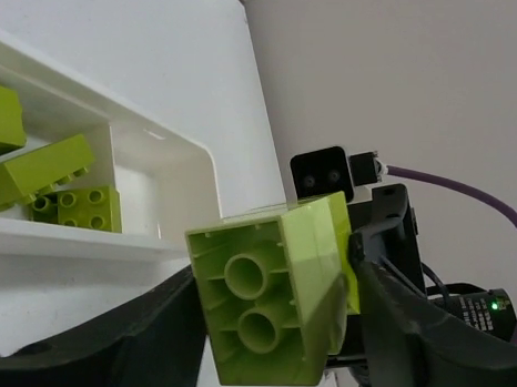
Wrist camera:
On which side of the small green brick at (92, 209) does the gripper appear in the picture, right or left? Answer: right
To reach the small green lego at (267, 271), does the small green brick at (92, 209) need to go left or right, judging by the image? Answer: right
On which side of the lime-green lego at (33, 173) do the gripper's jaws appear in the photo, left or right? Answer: right
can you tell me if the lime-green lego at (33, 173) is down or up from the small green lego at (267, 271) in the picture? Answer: up
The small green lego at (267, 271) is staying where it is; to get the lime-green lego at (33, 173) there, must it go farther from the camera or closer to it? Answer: closer
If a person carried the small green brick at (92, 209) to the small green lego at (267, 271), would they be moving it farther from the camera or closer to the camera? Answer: closer
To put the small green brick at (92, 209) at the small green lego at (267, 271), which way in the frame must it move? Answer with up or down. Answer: down
